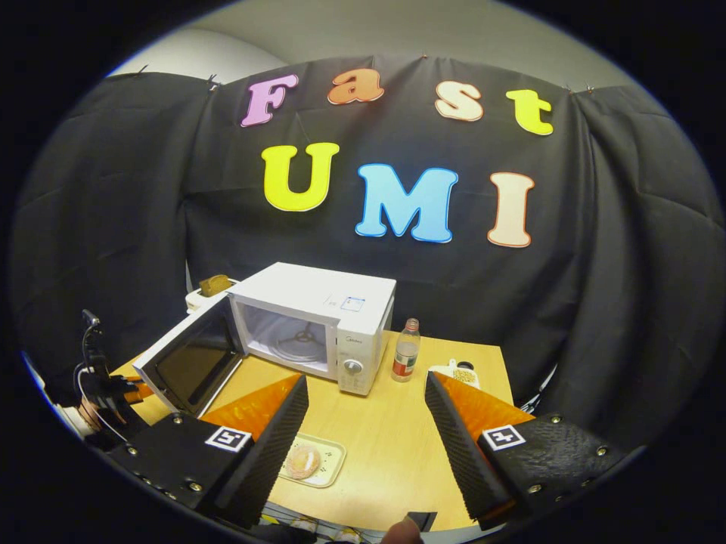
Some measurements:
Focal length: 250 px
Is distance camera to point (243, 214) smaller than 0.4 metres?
no

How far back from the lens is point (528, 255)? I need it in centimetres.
69 centimetres

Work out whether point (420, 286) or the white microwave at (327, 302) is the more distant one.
point (420, 286)

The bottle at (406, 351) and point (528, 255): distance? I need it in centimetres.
56 centimetres

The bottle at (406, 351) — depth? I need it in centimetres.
56 centimetres

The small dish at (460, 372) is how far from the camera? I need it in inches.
24 inches

